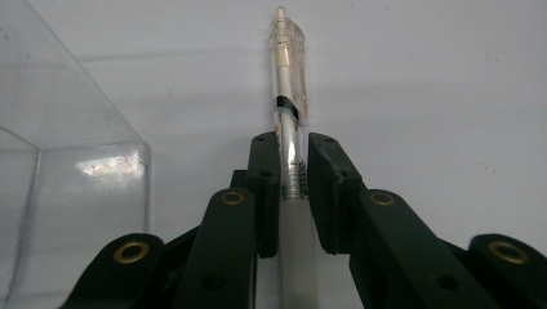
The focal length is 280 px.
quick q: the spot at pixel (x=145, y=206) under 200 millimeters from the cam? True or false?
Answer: True.
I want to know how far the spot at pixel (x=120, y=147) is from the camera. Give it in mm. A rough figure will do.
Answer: Approximately 113 millimeters.
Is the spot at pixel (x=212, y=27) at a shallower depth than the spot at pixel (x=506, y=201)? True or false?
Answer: False.
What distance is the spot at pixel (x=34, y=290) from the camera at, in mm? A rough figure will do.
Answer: Approximately 93 millimeters.
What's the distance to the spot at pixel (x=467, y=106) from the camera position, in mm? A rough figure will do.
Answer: Approximately 131 millimeters.
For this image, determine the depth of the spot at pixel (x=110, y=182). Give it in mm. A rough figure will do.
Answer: Approximately 108 millimeters.
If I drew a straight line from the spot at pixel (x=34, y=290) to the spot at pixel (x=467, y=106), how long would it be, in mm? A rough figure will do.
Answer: Approximately 188 millimeters.
